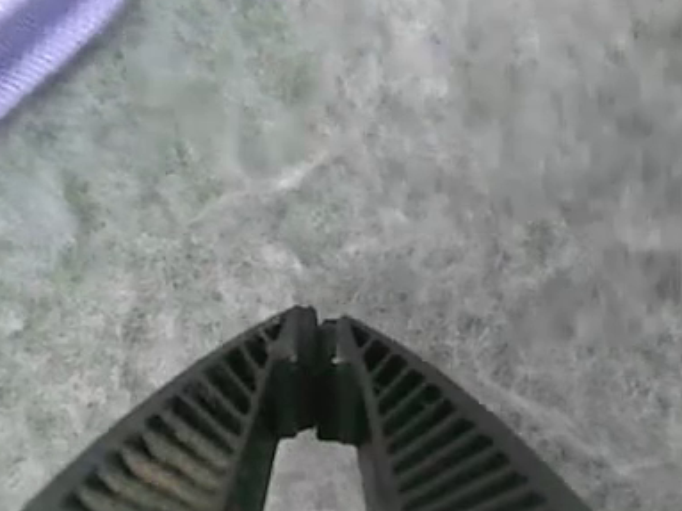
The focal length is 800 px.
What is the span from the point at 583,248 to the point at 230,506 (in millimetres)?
86

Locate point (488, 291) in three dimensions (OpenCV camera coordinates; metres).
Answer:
(0.027, 0.007, 0.148)

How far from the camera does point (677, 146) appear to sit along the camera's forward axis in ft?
0.496

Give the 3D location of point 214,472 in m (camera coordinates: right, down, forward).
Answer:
(-0.015, 0.025, 0.096)

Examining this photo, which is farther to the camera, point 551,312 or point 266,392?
point 551,312

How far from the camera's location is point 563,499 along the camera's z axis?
9.0cm

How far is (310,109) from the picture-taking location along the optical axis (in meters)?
0.151

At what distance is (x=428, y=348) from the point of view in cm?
14.8

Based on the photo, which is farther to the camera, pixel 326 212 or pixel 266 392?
pixel 326 212

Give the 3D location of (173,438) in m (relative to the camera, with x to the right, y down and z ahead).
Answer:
(-0.020, 0.022, 0.102)

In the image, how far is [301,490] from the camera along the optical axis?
145mm

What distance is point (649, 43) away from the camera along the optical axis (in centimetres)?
15.3

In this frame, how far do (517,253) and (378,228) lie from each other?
2.6cm

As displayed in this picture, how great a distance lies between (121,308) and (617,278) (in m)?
0.091

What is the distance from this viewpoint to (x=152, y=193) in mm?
150

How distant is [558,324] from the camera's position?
148 millimetres

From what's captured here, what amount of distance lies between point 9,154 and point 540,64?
0.101 metres

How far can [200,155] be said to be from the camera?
0.150m

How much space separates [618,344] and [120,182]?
0.318 ft

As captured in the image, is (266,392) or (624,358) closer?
(266,392)
